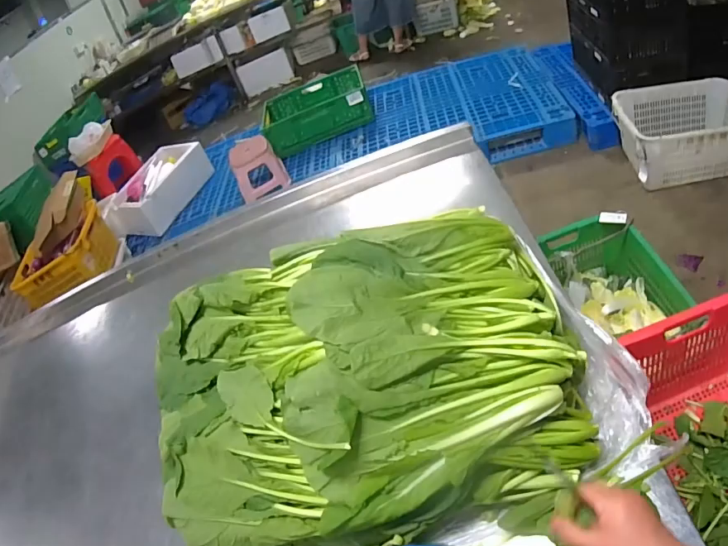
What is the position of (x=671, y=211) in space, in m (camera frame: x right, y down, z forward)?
(1.219, -0.251, 1.760)

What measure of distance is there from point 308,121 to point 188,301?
217.8cm

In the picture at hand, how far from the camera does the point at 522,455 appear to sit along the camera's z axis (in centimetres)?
52.4

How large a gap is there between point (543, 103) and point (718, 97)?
0.89m

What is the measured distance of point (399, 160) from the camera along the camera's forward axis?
3.890 ft

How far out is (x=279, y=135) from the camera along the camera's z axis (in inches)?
107.76

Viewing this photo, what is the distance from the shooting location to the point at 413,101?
2732 mm

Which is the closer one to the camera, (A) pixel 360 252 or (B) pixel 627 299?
(A) pixel 360 252

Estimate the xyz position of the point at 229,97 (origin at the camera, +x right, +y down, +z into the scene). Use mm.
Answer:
(-1286, -1553, 4334)

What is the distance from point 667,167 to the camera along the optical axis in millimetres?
1746

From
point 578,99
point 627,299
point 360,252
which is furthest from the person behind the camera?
point 578,99

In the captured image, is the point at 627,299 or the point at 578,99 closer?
the point at 627,299

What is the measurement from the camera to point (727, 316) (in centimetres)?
85.6

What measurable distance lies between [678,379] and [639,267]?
51.8cm

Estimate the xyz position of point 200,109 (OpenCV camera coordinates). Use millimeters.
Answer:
(-1559, -1441, 4329)

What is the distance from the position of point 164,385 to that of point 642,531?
65.0 centimetres

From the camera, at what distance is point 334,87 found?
297.0 centimetres

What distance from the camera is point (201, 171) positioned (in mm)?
2862

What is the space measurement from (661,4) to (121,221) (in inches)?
116.97

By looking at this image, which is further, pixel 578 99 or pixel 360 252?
pixel 578 99

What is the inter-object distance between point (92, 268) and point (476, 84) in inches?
87.85

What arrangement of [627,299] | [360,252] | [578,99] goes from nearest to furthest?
[360,252] → [627,299] → [578,99]

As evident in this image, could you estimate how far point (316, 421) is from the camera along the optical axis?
1.858ft
